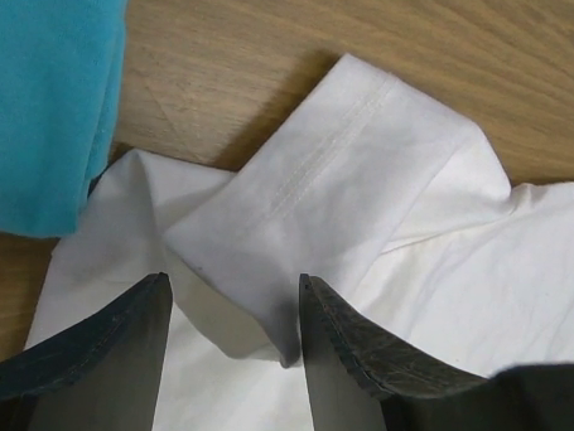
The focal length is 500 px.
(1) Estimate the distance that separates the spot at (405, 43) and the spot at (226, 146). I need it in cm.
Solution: around 8.8 cm
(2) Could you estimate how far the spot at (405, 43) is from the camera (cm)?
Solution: around 20.3 cm
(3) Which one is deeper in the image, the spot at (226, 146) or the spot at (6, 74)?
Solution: the spot at (226, 146)
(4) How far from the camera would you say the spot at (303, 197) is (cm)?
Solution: around 16.7 cm
